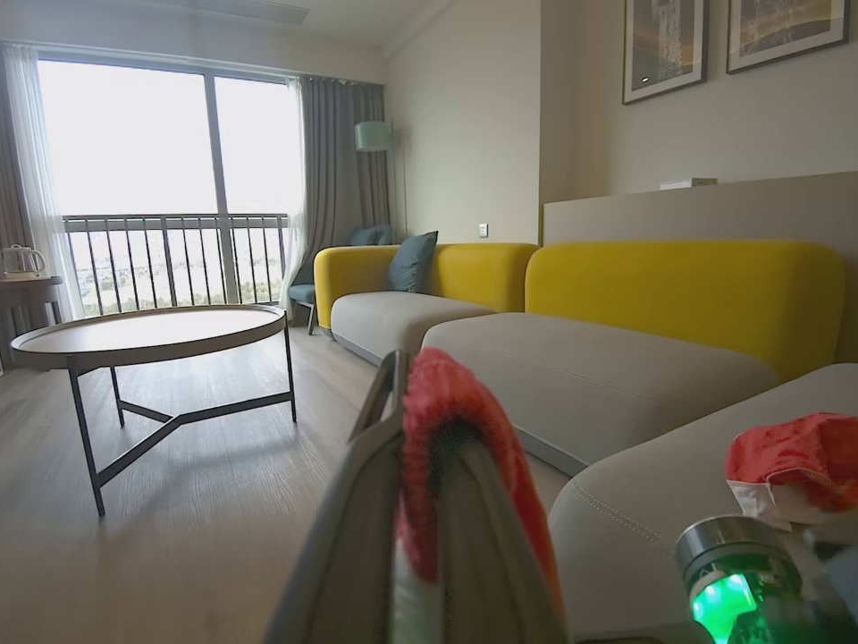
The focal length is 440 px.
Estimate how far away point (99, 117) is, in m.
2.90
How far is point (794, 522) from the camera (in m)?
0.47
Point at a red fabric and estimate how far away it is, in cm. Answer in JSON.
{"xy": [838, 454], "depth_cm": 46.8}
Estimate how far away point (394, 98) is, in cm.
362.7
